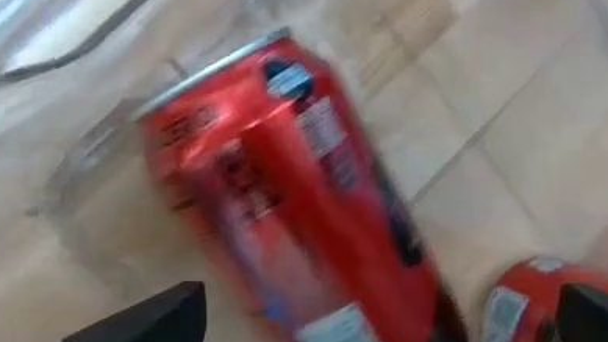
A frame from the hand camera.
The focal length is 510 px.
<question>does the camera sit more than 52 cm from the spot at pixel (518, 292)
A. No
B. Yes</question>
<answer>A</answer>
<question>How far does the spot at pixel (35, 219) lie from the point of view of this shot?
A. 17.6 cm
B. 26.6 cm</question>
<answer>A</answer>
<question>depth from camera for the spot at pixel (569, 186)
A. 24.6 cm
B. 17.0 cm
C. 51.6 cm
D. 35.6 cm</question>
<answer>A</answer>
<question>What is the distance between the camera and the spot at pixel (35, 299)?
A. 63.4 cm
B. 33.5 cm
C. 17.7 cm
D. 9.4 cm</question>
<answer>C</answer>
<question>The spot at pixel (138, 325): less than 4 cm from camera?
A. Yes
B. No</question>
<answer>B</answer>
